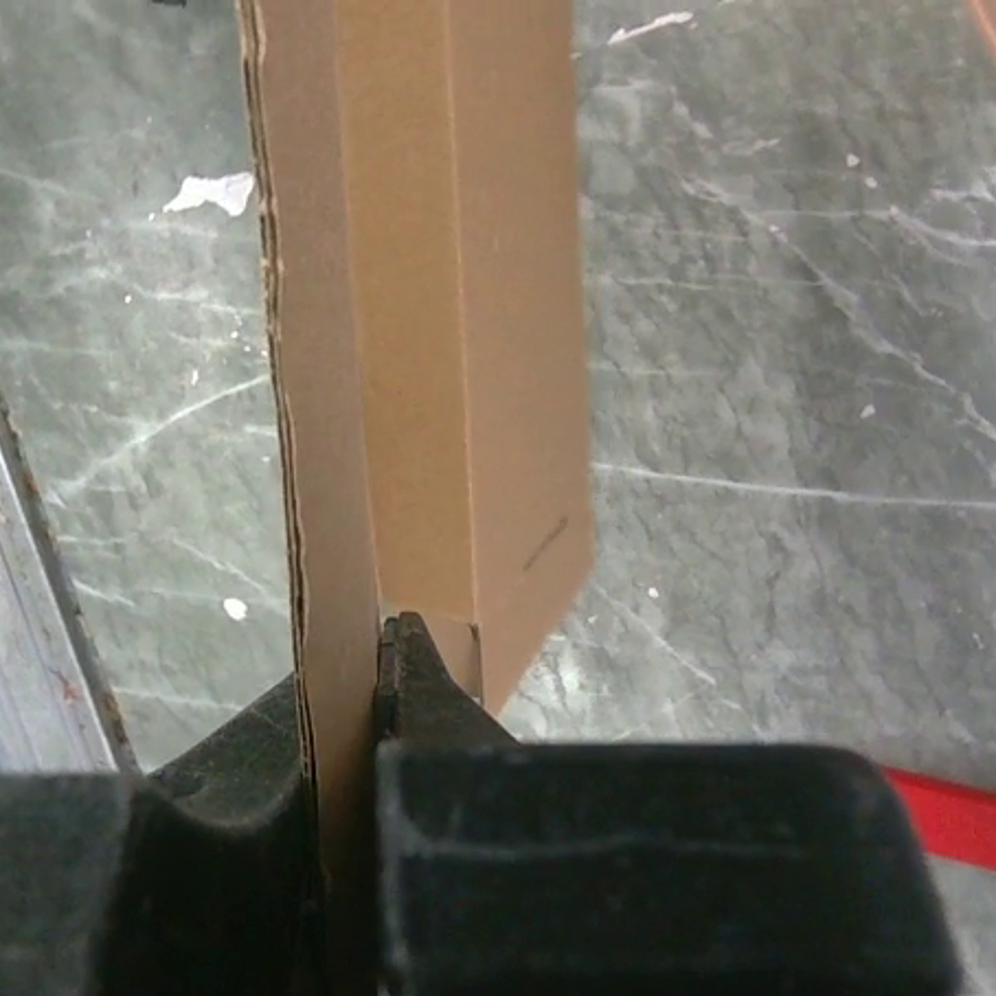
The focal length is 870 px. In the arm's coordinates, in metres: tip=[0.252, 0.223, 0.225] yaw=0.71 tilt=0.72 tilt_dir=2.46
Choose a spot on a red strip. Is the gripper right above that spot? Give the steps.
Red strip: at (979, 828)
Going straight down, the gripper lands at: (491, 470)
Error right in the picture ≈ 0.199 m
Error up in the picture ≈ -0.138 m
Picture right, in the arm's axes = (cos(yaw), sin(yaw)) = (cos(0.71), sin(0.71)) = (0.758, 0.652)
Picture up, in the arm's axes = (-sin(yaw), cos(yaw)) = (-0.652, 0.758)
Move = error right * picture right + error up * picture up = 0.199 * (0.758, 0.652) + (-0.138) * (-0.652, 0.758) = (0.241, 0.025) m
Goal = tip + move = (0.252, 0.223) + (0.241, 0.025) = (0.493, 0.248) m
Length of the move = sqrt(0.241^2 + 0.025^2) = 0.242 m
Lined up (within 0.02 m)? 0.242 >= 0.02, so no
